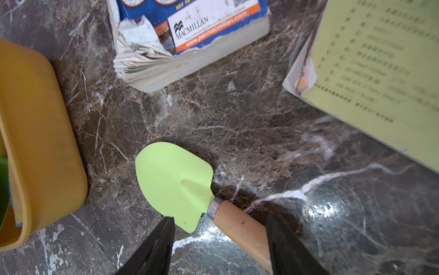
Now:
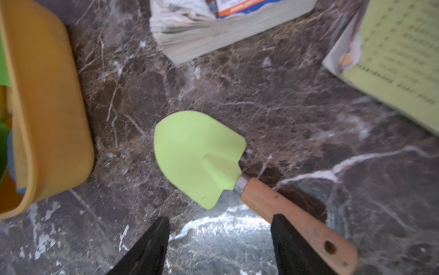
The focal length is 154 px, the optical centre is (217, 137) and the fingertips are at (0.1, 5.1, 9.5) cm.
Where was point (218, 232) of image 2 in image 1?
[202, 251]
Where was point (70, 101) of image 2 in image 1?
[60, 135]
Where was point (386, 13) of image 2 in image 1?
[340, 31]
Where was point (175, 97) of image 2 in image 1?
[151, 124]
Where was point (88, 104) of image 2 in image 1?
[78, 134]
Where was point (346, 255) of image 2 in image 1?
out of view
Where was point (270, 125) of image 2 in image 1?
[239, 148]
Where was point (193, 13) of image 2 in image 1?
[151, 52]
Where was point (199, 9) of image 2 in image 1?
[156, 48]
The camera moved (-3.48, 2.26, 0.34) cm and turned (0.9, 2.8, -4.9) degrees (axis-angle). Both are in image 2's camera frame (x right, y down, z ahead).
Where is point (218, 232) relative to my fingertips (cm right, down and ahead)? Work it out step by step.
In image 1: (202, 251)
Lens distortion: small
Without the rotation = (202, 251) rotated by (-0.9, -2.8, 4.9) degrees = (184, 254)
Disparity in x = 184 - 218 = -34 px
Pixels from centre = 184 - 217 = -33 px
Depth = (focal length · move right - pixels from centre · move ahead) / disparity = (154 · (-3.48) - (-33) · 0.34) / (-34) = (-535.92 - (-11.22)) / (-34) = -524.7 / (-34) = 15.4 cm
Right of the camera ≈ 0.1 cm
Down from the camera ≈ 8.8 cm
Offset = (right, down, depth) - fingertips = (0.1, 8.8, 15.4) - (0.1, 5.1, 9.5) = (0.0, 3.7, 5.9) cm
If I closed now, would that point be between the fingertips? no
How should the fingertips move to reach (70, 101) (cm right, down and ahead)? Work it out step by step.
In image 1: (60, 135)
Lens distortion: small
Without the rotation = (60, 135) rotated by (-0.9, -2.8, 4.9) degrees = (45, 123)
Disparity in x = 45 - 70 = -25 px
Pixels from centre = 45 - 217 = -172 px
Depth = (focal length · move right - pixels from centre · move ahead) / disparity = (154 · (-3.48) - (-172) · 0.34) / (-25) = (-535.92 - (-58.48)) / (-25) = -477.44 / (-25) = 19.1 cm
Right of the camera ≈ -18.4 cm
Down from the camera ≈ -4.2 cm
Offset = (right, down, depth) - fingertips = (-18.4, -4.2, 19.1) - (0.1, 5.1, 9.5) = (-18.5, -9.3, 9.6) cm
If I closed now, would that point be between the fingertips? no
